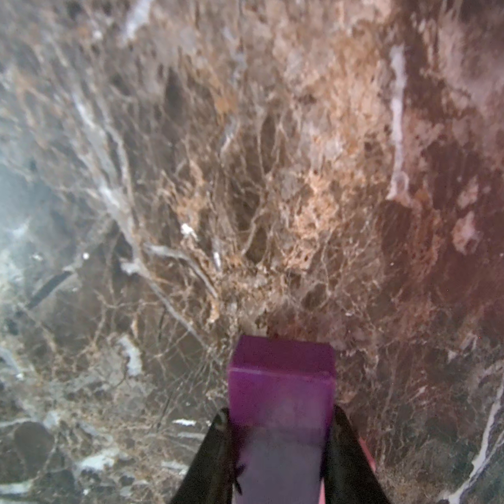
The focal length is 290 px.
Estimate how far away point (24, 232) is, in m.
0.078
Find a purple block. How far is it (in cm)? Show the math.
Pixel: (280, 372)
Edges: (230, 419), (331, 419)
Size in the image = 331 - 230 = 101 px
Actual size ≈ 2.8 cm
Depth = focal length · actual size / size in the image = 290 · 2.8 / 101 = 8.0 cm
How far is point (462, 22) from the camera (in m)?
0.086
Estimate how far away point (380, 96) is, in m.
0.088
